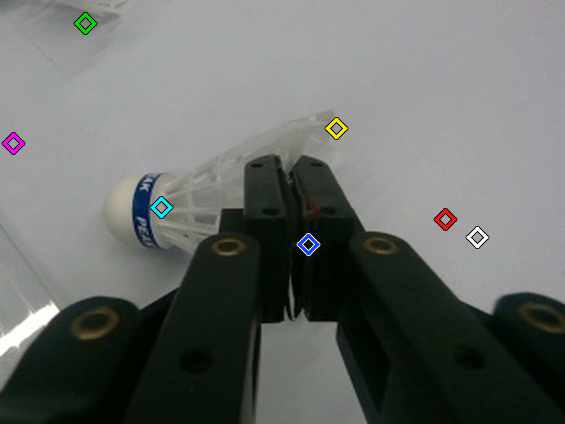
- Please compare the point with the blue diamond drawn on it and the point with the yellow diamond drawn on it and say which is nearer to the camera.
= point with the blue diamond drawn on it
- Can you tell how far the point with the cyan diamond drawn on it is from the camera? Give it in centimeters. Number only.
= 12
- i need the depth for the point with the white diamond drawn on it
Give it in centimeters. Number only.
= 15
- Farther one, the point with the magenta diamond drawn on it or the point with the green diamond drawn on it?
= point with the green diamond drawn on it
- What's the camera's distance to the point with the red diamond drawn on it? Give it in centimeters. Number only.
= 15
